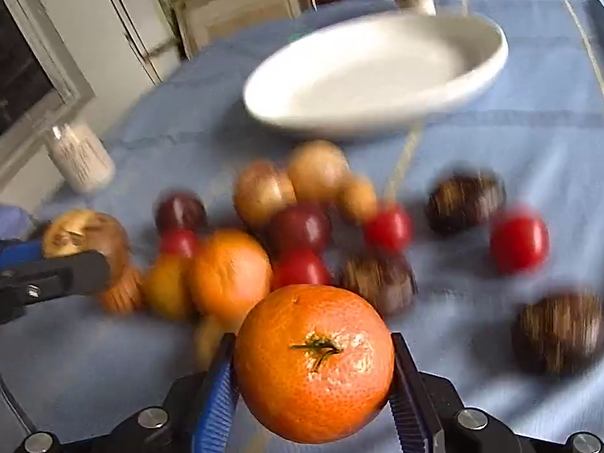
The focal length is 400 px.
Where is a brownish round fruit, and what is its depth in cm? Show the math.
Pixel: (317, 168)
Opposite edges: (287, 168), (348, 174)
Apparent size = sqrt((348 - 287)**2 + (174 - 168)**2) = 61 px
Actual size ~ 4.0 cm
Depth = focal length * actual size / apparent size = 400 * 4.0 / 61 = 26.2 cm
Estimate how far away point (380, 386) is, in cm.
9.8
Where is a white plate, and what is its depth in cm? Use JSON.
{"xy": [367, 75], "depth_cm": 38.0}
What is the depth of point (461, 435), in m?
0.070
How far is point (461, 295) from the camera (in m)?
0.186
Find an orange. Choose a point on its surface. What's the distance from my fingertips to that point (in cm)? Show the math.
Where the fingertips would meet: pixel (318, 352), depth ~ 12.9 cm
Orange: pixel (313, 357), depth ~ 9.5 cm
Forward = object depth - fingertip depth = 9.5 - 12.9 = -3.4 cm
Right of the fingertips ~ -0.1 cm
Down from the fingertips ~ -0.8 cm
Total distance = sqrt(forward**2 + right**2 + down**2) = sqrt((-3.4)**2 + (-0.1)**2 + (-0.8)**2) = 3.5 cm
